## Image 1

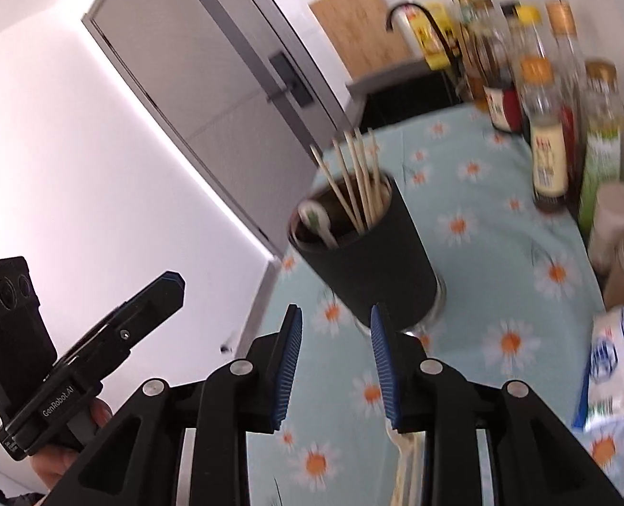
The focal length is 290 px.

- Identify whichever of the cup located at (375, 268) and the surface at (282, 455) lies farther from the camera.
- The surface at (282, 455)
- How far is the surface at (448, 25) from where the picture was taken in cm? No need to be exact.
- 69cm
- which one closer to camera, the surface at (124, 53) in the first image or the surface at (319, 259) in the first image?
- The surface at (319, 259) in the first image
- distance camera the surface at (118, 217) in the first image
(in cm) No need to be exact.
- 124cm
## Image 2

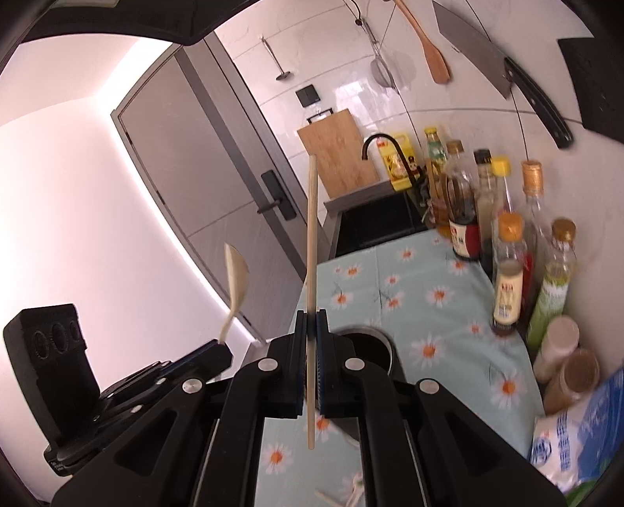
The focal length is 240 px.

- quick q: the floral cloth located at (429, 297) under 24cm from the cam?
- No
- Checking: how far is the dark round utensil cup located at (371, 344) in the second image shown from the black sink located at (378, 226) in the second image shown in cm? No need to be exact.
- 89cm
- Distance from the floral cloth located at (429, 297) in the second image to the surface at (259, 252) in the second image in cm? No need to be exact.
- 114cm
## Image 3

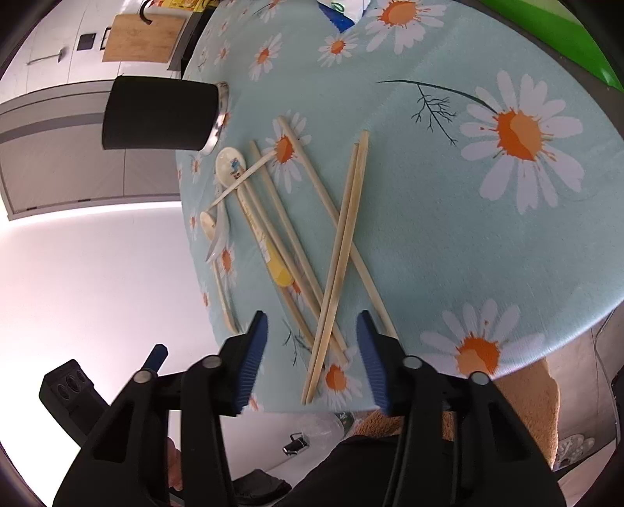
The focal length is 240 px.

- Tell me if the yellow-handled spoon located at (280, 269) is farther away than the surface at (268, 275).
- No
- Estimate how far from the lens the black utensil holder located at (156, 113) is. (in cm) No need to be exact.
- 21cm
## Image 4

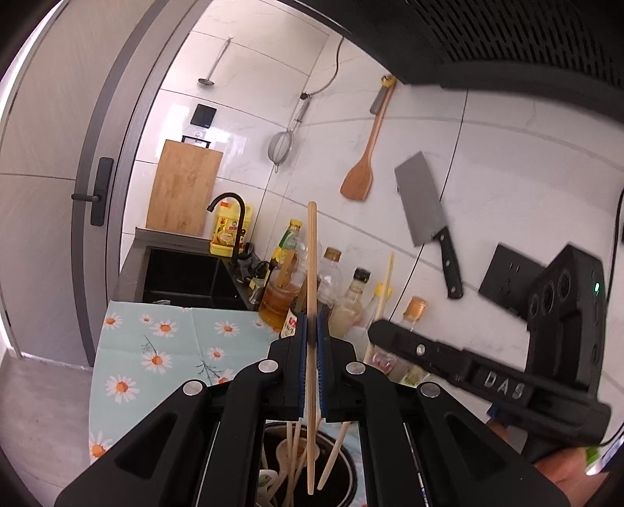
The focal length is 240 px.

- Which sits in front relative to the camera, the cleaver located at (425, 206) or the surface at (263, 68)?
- The cleaver located at (425, 206)
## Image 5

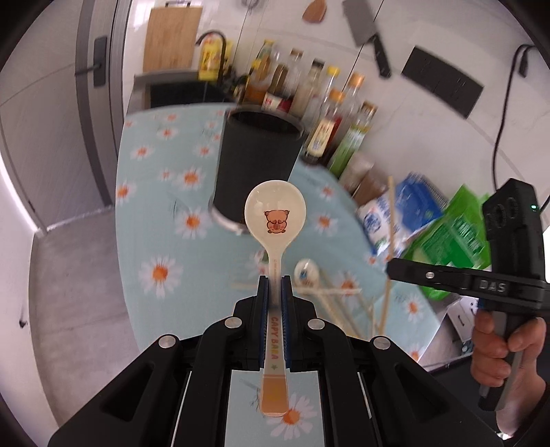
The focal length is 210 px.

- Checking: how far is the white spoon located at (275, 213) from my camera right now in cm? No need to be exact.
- 14cm
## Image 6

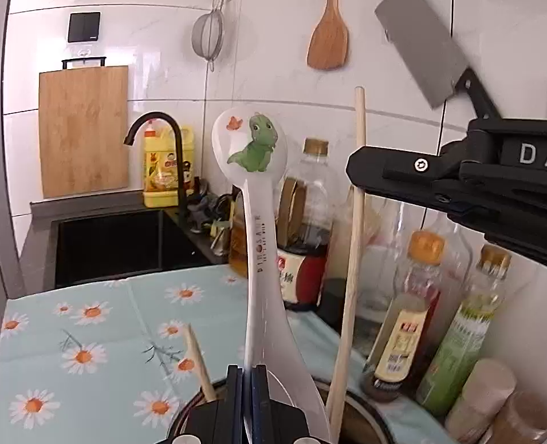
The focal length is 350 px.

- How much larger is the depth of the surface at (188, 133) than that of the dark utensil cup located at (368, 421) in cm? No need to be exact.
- 85cm
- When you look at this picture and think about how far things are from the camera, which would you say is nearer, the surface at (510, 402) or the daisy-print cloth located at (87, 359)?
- The surface at (510, 402)
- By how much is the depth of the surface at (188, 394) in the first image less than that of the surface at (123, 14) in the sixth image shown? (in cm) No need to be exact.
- 74cm
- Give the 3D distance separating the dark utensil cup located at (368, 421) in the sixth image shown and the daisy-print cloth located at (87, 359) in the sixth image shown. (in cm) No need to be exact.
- 36cm
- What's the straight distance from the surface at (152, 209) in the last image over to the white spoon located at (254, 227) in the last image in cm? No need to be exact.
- 91cm
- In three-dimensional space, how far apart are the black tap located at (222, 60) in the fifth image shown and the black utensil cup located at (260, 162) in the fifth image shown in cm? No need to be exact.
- 90cm
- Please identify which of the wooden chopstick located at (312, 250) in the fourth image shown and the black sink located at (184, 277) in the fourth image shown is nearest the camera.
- The wooden chopstick
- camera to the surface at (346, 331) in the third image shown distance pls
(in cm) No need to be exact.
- 14cm
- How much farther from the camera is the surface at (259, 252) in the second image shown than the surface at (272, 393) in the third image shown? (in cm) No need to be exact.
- 120cm
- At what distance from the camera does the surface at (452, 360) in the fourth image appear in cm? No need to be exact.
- 9cm
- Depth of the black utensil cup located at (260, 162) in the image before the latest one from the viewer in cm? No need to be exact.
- 24cm
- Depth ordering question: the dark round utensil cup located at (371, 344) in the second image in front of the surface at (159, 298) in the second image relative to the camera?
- Yes
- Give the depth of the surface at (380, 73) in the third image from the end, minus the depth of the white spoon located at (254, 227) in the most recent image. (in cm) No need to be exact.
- 42cm
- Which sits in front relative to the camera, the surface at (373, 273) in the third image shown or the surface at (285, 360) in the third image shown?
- The surface at (373, 273) in the third image shown
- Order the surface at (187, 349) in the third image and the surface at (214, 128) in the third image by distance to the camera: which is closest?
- The surface at (214, 128) in the third image
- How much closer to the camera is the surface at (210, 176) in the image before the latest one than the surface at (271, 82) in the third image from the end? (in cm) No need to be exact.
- 44cm
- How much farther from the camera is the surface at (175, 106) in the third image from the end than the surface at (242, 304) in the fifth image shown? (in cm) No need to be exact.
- 59cm
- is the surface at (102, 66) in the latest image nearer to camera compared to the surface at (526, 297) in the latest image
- No
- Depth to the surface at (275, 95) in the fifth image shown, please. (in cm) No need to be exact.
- 54cm
